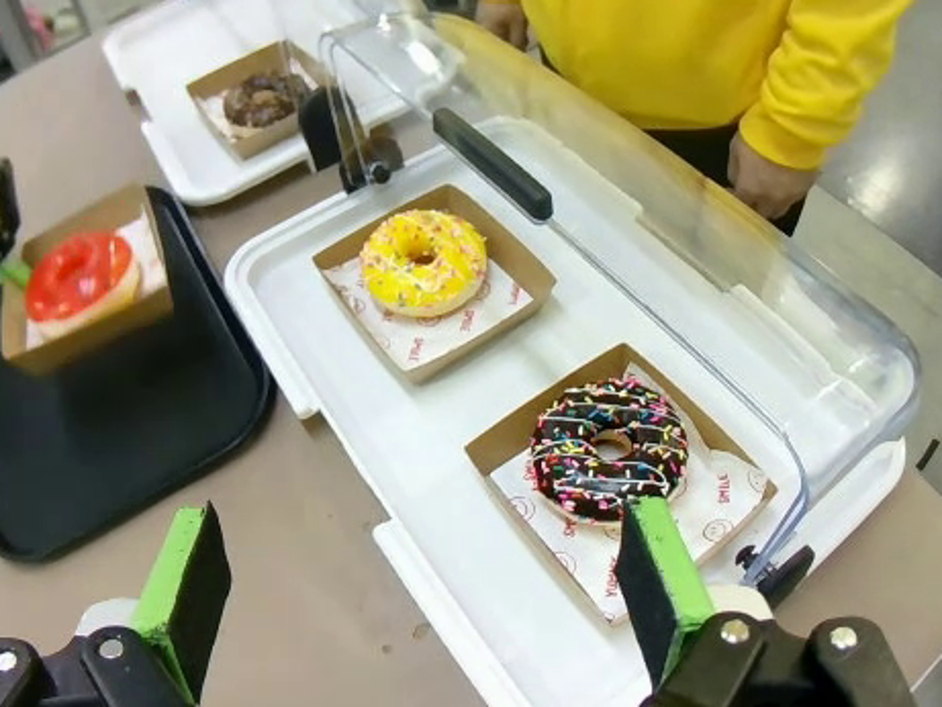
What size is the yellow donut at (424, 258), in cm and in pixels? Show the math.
Actual size ≈ 9.6 cm
Edge pixels: (360, 264), (487, 264)
Size in the image = 487 - 360 = 127 px
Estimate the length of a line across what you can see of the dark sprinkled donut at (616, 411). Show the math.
Actual size ≈ 9.4 cm
Edge pixels: (535, 467), (682, 435)
Size in the image = sqrt((682 - 535)^2 + (467 - 435)^2) = 150 px
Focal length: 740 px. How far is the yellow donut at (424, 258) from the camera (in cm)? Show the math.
Depth = focal length * actual size / size in the image = 740 * 9.6 / 127 = 55.9 cm
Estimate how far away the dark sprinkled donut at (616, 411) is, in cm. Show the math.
Depth = focal length * actual size / size in the image = 740 * 9.4 / 150 = 46.4 cm
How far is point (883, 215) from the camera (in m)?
1.652
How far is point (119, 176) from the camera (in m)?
0.756
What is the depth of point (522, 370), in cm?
51.5
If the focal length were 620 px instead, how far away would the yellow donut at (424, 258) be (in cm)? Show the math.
Depth = focal length * actual size / size in the image = 620 * 9.6 / 127 = 46.9 cm
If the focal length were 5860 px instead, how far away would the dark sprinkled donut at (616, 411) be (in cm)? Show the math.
Depth = focal length * actual size / size in the image = 5860 * 9.4 / 150 = 367.2 cm
